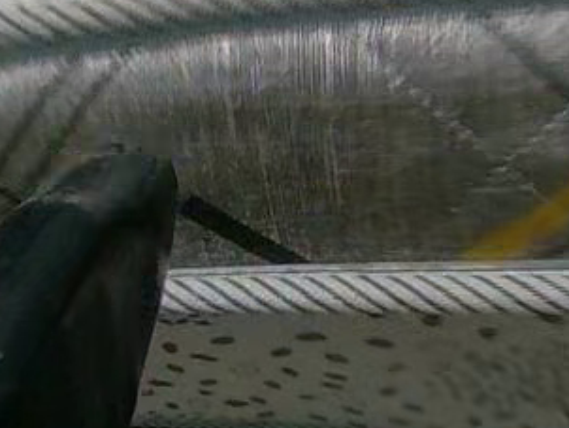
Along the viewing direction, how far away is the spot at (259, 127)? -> 0.167 m
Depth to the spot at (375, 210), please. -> 0.176 m
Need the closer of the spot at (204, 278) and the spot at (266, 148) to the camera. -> the spot at (266, 148)
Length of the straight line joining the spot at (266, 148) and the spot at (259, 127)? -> 0.005 m
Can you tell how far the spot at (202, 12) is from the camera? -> 0.163 m
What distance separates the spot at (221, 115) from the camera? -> 0.167 m
